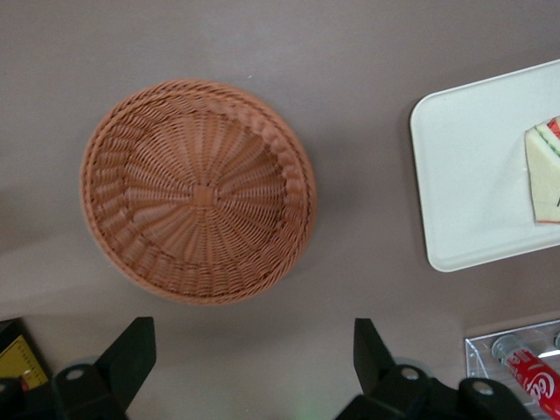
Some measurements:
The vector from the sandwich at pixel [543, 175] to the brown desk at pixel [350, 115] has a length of 27.4 centimetres.
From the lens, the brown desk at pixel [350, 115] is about 44.6 centimetres away.
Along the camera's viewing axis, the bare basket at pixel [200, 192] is 46.3 centimetres out.
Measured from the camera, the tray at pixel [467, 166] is 47.3 centimetres away.
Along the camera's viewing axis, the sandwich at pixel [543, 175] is 45.4 centimetres out.
